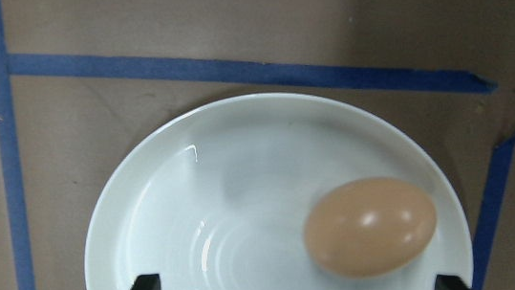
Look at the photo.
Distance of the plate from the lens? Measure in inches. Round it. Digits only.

8

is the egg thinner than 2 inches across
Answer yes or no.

no

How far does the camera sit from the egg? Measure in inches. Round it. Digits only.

8

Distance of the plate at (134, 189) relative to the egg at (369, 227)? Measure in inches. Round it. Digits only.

4

